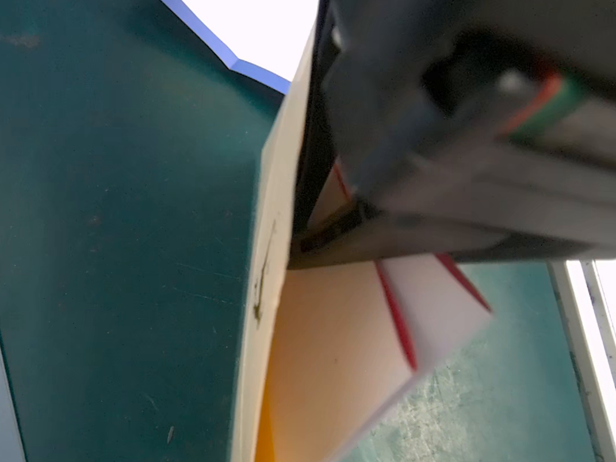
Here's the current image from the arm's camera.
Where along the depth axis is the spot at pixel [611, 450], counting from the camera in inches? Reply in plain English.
The spot at pixel [611, 450] sits about 9.9 inches away.

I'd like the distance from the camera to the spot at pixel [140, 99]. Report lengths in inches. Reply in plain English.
Looks like 9.8 inches.

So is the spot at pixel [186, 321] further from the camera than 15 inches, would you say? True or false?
False

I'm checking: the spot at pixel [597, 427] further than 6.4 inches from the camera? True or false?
True

